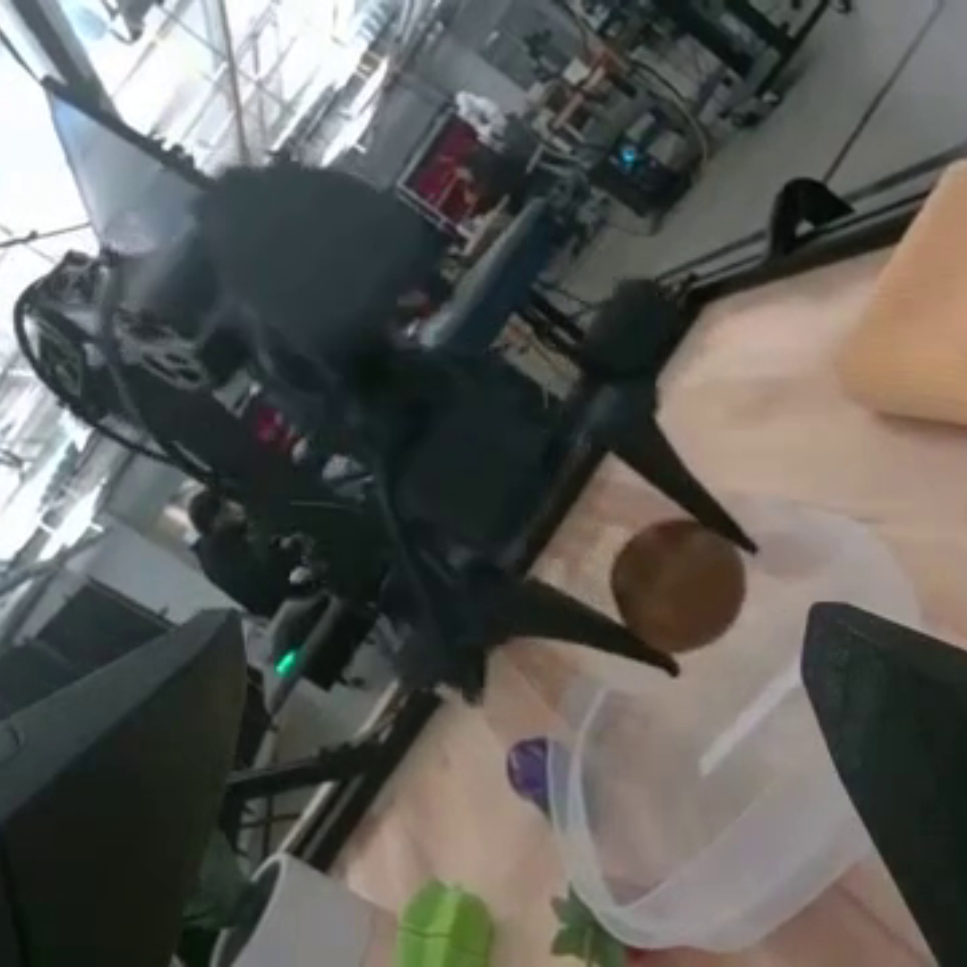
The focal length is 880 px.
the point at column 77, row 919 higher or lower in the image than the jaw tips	lower
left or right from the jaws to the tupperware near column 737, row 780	right
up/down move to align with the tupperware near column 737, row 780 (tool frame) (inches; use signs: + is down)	7.3
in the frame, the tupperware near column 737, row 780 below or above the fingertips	below
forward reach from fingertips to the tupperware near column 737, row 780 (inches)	8.0
